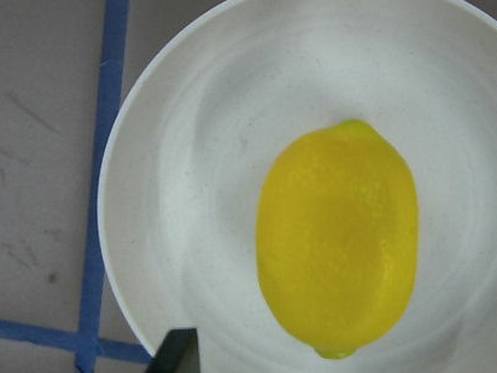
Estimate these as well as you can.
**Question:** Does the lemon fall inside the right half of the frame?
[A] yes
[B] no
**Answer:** [A]

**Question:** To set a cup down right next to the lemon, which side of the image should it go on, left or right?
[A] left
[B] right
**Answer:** [B]

